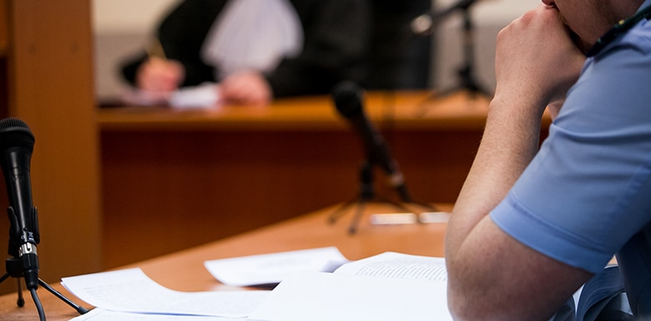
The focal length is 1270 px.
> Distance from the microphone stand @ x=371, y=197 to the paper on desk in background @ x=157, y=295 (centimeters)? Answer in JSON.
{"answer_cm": 63.5}
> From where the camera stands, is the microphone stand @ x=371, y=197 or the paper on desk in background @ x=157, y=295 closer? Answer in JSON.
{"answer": "paper on desk in background"}
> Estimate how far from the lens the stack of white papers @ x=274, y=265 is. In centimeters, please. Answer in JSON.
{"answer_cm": 171.2}
